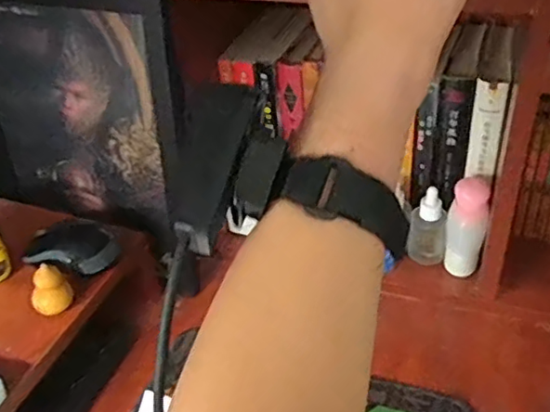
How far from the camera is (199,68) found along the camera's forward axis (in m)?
0.601

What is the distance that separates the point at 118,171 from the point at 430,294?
0.359 meters

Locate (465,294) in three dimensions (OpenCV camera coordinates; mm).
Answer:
(207, 96, 626)

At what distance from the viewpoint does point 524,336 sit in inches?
23.07

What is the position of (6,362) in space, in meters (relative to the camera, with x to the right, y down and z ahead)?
(-0.219, 0.128, 0.485)

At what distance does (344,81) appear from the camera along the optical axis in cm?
25.4

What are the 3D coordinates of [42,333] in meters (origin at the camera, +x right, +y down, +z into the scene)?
(-0.200, 0.110, 0.509)

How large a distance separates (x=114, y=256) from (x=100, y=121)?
134 millimetres

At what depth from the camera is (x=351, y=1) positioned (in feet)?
0.914

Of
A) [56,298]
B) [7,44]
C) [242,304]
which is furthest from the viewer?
[7,44]

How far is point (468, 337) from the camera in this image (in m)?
0.592

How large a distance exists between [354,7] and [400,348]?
40.1 centimetres

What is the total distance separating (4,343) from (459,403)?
403mm

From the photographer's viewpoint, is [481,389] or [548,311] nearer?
[481,389]

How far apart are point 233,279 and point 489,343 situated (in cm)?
43.6

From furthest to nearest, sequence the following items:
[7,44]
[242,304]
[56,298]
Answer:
[7,44] > [56,298] > [242,304]

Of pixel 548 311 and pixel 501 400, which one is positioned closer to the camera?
pixel 501 400

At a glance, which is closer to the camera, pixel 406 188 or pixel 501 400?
pixel 501 400

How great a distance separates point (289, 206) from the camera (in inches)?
9.61

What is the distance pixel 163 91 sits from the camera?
1.709 feet

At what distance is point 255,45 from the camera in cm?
59.3

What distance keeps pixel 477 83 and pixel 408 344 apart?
0.267m

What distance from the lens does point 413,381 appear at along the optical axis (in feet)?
1.813
